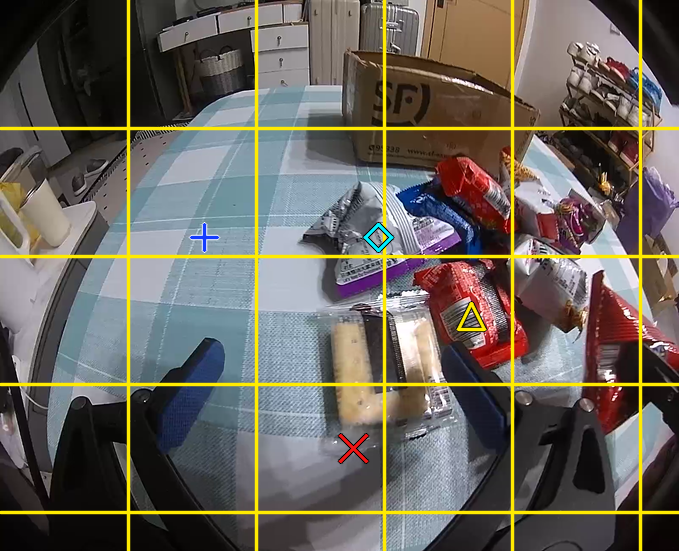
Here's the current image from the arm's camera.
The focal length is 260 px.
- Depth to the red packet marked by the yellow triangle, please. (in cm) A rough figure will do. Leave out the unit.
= 14
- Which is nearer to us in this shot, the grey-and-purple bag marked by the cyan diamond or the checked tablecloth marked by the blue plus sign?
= grey-and-purple bag
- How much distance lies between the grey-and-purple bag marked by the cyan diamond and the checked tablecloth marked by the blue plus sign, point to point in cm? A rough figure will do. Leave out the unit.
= 14
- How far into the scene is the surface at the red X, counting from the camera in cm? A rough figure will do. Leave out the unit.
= 12
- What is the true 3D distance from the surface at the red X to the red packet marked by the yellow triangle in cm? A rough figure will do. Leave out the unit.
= 10
